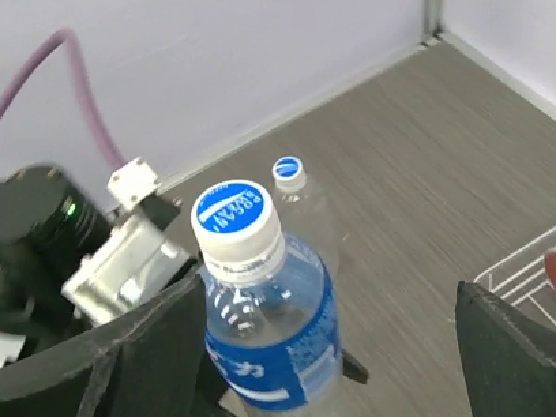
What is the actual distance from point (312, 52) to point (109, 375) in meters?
0.850

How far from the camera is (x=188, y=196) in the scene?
32.47 inches

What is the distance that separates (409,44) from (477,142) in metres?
0.293

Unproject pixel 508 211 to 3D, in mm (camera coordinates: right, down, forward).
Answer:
(307, 4, 681)

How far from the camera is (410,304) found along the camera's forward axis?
0.638 m

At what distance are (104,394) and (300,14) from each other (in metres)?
0.811

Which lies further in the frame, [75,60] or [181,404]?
[75,60]

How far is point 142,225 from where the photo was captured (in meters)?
0.259

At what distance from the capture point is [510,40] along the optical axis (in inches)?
33.00

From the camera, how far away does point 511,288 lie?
2.026 feet

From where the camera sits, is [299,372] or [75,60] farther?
[75,60]

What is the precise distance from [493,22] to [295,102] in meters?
0.359

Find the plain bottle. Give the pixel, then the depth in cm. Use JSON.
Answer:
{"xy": [299, 206], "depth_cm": 56.4}

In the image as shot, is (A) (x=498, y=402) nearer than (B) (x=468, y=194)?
Yes

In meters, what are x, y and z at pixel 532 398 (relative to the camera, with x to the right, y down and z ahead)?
(0.043, 0.032, 0.085)

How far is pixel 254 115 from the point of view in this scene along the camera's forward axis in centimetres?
91.9

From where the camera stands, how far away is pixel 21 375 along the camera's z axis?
0.083 meters

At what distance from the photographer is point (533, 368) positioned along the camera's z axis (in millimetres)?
85
